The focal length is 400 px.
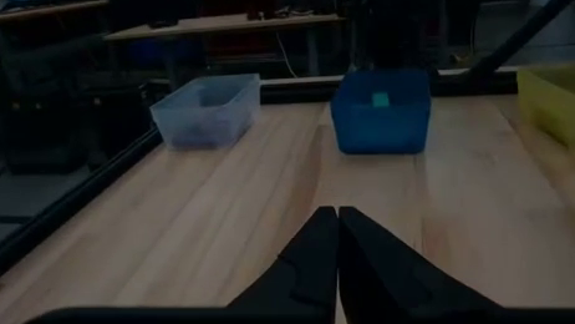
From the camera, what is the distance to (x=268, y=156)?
56.0cm

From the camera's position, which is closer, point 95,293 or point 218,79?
point 95,293

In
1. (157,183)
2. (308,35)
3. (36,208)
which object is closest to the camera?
(157,183)

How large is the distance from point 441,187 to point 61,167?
2.80 metres

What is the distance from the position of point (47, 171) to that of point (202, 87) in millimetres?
2472

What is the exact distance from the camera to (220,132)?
598 mm

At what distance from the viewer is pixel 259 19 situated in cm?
278.7

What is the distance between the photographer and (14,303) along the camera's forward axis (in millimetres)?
350

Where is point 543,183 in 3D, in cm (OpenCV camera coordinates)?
(27.0, 2.3, 41.3)

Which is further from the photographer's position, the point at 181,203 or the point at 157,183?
the point at 157,183

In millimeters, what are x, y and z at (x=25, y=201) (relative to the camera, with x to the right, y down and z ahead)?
(-1534, 229, 2399)

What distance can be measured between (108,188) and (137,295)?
0.753ft

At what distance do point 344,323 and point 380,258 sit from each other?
23.5 centimetres

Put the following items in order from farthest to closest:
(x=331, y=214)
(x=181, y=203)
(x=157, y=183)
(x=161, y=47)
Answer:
(x=161, y=47) > (x=157, y=183) > (x=181, y=203) > (x=331, y=214)

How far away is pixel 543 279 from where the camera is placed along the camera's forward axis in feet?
0.97

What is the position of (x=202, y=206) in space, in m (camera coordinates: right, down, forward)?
(-0.096, 0.050, 0.458)

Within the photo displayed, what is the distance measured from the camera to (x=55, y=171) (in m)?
2.73

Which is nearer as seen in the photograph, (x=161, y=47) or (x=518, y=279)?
(x=518, y=279)

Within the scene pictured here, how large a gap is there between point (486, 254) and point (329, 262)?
0.31 m

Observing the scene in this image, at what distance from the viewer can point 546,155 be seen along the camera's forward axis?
1.530ft

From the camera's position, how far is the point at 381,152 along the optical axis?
0.52m

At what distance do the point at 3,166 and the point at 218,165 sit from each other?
306.1 cm

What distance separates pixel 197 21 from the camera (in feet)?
10.02
